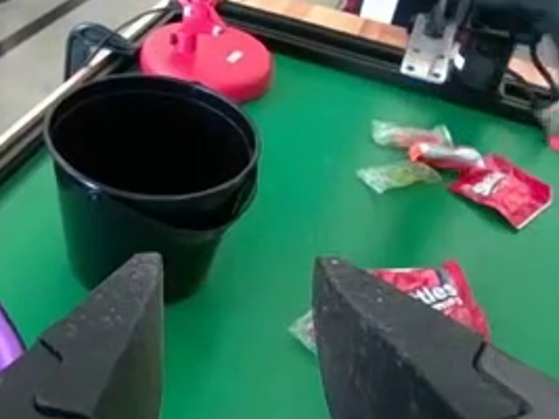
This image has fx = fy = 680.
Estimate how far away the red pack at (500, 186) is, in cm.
59.4
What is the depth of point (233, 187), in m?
0.421
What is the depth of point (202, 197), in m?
0.407
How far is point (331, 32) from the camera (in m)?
0.857
